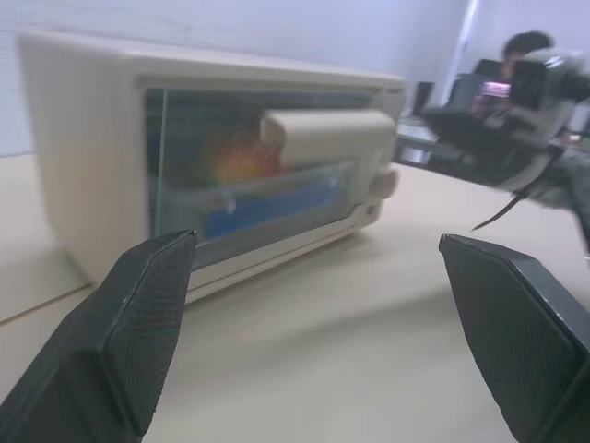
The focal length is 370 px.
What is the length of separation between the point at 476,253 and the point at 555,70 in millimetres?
264

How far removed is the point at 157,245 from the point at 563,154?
1.123ft

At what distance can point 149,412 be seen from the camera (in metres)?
0.07

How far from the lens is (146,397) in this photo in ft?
0.22

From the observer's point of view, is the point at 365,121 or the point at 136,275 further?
the point at 365,121

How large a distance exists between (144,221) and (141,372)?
143mm

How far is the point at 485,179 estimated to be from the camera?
30.6 centimetres

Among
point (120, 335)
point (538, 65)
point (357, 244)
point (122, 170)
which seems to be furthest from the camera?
point (357, 244)

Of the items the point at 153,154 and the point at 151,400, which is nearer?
the point at 151,400

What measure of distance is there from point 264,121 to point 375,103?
0.13m

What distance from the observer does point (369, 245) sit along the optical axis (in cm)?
41.9

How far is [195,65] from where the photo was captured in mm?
187

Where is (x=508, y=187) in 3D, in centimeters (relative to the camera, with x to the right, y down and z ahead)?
(18.3, -3.0, 30.8)

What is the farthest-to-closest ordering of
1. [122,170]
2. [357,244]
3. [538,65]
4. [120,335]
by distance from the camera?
1. [357,244]
2. [538,65]
3. [122,170]
4. [120,335]

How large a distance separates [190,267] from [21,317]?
0.23 meters

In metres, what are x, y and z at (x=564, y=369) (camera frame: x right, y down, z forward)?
(0.044, 0.024, 0.059)

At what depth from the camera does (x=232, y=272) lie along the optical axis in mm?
282

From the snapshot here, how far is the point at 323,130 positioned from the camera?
0.795ft

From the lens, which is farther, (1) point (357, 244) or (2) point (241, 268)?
(1) point (357, 244)

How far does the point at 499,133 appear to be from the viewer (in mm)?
295

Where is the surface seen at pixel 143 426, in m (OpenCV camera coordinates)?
(-0.029, 0.039, 0.068)

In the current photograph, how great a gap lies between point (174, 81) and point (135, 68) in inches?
0.83

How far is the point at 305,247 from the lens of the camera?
34.7 cm
